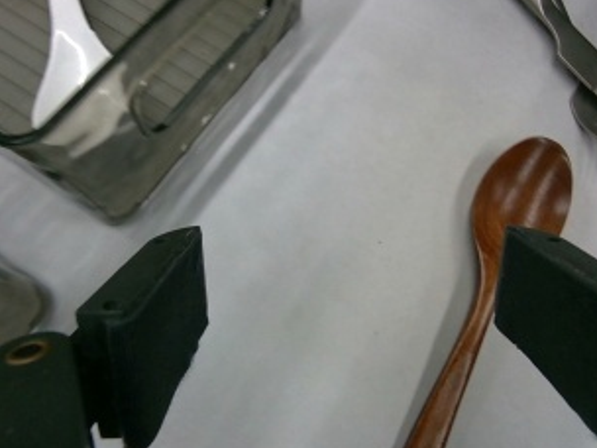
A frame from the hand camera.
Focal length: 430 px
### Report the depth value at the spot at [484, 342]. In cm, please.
17.9 cm.

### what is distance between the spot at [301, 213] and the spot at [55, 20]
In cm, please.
14.5 cm.

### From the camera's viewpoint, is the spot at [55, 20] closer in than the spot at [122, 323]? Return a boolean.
False

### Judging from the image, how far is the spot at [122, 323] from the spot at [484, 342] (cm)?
16.0 cm.

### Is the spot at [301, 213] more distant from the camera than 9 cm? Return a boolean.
True

